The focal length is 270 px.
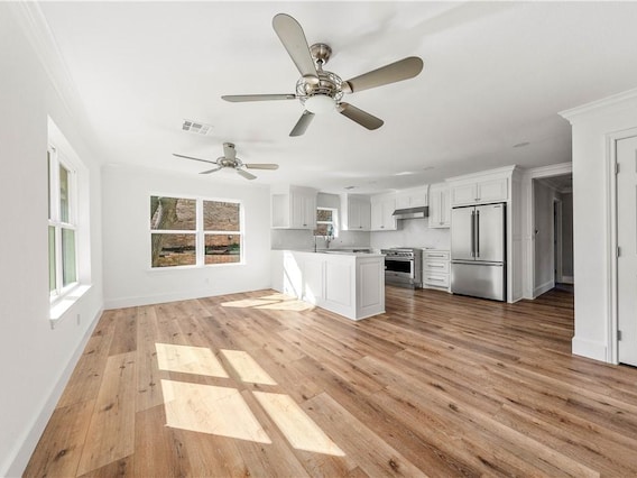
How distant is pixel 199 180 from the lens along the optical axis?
545 centimetres

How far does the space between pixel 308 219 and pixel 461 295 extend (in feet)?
12.1

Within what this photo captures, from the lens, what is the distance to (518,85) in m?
2.20

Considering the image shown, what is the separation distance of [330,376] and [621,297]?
2.76 meters

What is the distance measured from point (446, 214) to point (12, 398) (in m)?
6.51

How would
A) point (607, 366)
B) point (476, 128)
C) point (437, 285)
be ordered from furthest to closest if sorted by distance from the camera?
point (437, 285)
point (476, 128)
point (607, 366)

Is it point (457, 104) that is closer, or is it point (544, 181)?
point (457, 104)

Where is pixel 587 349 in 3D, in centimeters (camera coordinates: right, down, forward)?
(262, 108, 258)

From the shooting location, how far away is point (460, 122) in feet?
9.54

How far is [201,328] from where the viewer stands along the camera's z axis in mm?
3668

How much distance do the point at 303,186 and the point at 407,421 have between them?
5.33m

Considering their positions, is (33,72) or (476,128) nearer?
(33,72)

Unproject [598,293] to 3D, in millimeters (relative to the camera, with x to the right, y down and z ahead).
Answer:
(2686, 523, 2544)

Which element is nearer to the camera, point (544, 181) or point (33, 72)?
point (33, 72)

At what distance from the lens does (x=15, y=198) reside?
148 cm

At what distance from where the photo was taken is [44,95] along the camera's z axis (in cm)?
195

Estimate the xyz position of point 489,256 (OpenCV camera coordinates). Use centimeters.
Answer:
(318, 33, 497)

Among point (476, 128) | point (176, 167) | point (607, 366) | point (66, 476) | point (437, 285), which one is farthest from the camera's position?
point (437, 285)

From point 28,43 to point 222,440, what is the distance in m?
2.64

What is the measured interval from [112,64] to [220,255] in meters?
4.22

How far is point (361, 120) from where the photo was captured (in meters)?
2.18

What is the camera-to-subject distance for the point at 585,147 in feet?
8.53

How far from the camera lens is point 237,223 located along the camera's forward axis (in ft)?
19.9
